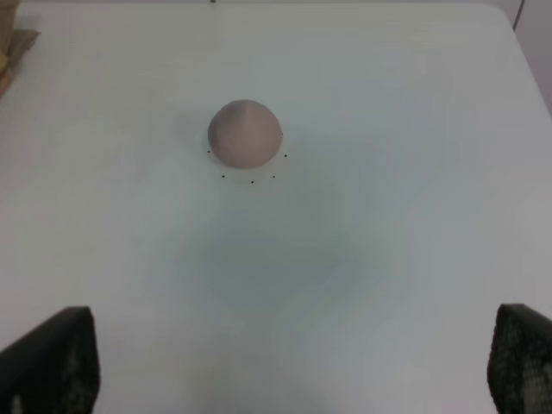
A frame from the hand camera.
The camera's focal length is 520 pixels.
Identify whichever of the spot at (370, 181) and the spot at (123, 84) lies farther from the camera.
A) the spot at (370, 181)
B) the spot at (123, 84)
B
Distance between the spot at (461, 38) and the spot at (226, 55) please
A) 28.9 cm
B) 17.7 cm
A
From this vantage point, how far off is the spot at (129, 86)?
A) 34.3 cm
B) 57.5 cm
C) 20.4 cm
B
